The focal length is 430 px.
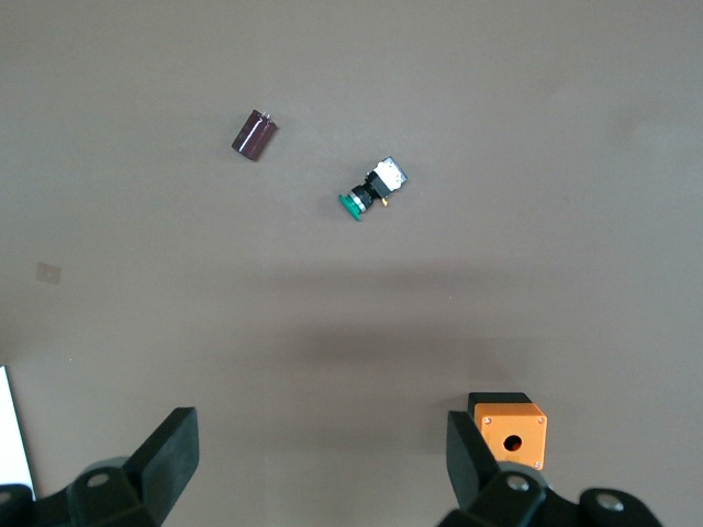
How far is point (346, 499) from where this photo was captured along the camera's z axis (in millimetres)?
586

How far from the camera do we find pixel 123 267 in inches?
21.09

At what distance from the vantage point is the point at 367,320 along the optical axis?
546 millimetres

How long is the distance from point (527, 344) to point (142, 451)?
0.519 m

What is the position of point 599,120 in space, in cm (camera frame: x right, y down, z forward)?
(29.4, -17.4, 50.6)

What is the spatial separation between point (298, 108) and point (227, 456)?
1.528ft

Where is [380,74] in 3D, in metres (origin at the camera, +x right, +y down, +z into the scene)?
(0.031, -0.225, 0.499)

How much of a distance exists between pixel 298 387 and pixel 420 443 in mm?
182

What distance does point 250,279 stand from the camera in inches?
21.18

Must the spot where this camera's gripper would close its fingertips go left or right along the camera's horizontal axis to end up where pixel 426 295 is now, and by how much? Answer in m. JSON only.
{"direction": "right", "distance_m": 0.103}

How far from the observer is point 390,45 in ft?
1.619

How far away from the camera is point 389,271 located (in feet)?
1.759

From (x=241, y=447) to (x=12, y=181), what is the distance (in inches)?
17.50

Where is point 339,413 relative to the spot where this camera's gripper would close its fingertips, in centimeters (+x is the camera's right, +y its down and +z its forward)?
(-0.8, 13.8, 40.3)

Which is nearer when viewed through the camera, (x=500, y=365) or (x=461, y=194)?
(x=461, y=194)

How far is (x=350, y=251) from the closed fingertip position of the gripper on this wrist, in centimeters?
37.6

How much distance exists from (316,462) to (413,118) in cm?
46.8

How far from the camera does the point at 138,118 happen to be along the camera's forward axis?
0.507 m

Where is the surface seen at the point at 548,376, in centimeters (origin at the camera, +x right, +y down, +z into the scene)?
(25.6, 14.6, 55.7)

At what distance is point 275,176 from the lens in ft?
1.698

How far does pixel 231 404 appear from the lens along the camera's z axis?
0.565 meters

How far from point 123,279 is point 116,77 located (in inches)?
9.63

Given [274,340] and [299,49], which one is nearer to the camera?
[299,49]

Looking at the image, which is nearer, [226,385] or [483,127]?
[483,127]

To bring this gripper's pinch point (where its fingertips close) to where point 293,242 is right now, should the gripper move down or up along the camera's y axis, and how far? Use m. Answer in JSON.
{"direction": "up", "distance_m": 0.089}
